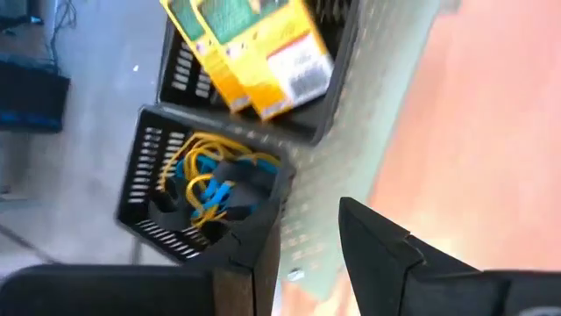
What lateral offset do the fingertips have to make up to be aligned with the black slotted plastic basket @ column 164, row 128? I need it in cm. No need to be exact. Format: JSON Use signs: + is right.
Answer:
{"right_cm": -12}
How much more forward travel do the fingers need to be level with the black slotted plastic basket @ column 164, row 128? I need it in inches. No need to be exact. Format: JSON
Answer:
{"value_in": 7}
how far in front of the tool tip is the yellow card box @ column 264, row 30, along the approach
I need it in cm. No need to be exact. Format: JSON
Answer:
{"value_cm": 12}
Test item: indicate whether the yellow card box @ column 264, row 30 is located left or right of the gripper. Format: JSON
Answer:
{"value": "left"}
